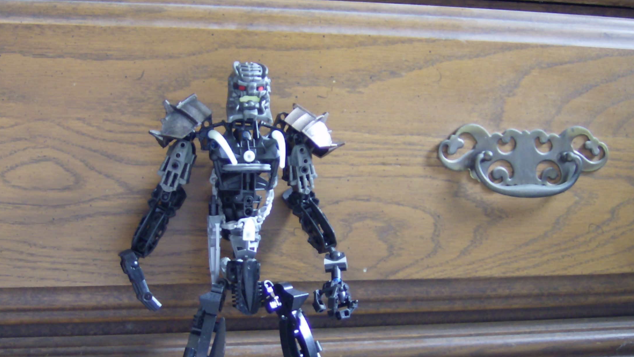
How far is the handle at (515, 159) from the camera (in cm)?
83.0
